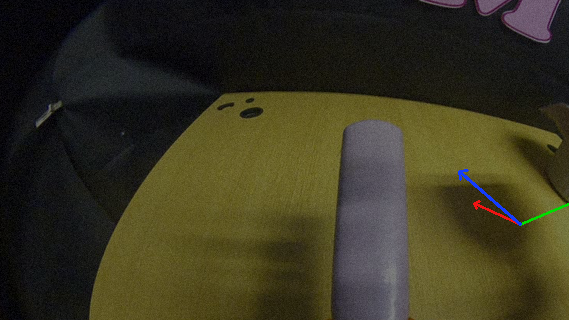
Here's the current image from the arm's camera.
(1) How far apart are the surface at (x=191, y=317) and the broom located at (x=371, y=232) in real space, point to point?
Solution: 0.274 metres
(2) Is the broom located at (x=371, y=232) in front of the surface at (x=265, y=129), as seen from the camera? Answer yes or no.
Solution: yes
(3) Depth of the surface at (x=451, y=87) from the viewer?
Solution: 0.558 metres
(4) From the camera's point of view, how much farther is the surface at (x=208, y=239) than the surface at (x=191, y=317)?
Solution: 0.095 metres
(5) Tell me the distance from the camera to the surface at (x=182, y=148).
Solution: 0.555 metres
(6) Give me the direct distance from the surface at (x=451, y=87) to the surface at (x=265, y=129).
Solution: 0.516 metres
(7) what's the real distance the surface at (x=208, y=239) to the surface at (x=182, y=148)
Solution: 0.304 metres
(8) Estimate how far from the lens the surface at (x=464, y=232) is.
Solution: 0.272 metres
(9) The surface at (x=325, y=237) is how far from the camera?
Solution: 0.305 metres
